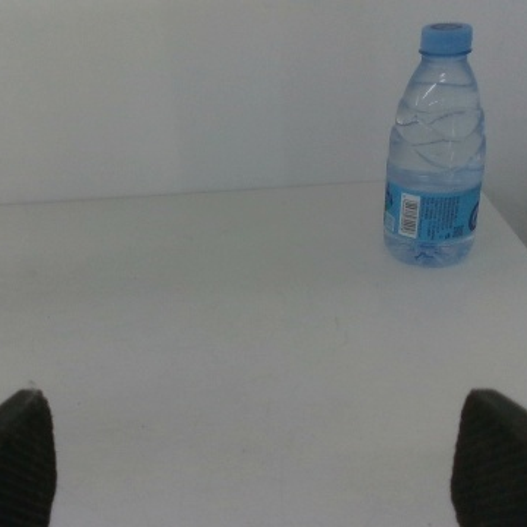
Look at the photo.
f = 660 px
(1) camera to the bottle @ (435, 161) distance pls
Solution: Maybe 44.1 cm.
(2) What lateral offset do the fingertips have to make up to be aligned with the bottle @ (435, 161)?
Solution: Just about 13.5 cm to the right.
